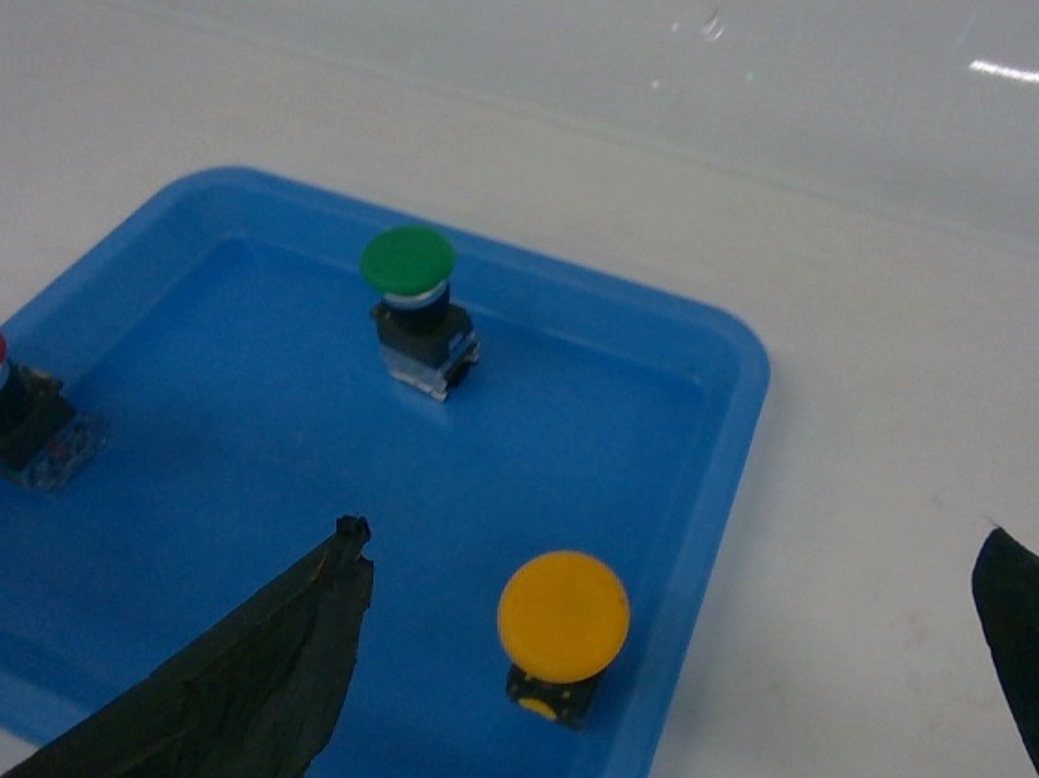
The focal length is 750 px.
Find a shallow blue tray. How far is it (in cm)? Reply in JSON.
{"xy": [211, 328], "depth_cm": 37.5}
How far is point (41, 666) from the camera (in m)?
0.28
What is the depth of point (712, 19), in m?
0.44
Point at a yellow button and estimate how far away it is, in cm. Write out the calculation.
Location: (564, 603)
Endpoints: (498, 617), (629, 617)
Apparent size = 629 - 498 = 131 px
Real size ≈ 3.9 cm
Depth = focal length * real size / apparent size = 750 * 3.9 / 131 = 22.3 cm
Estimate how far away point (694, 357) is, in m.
0.36
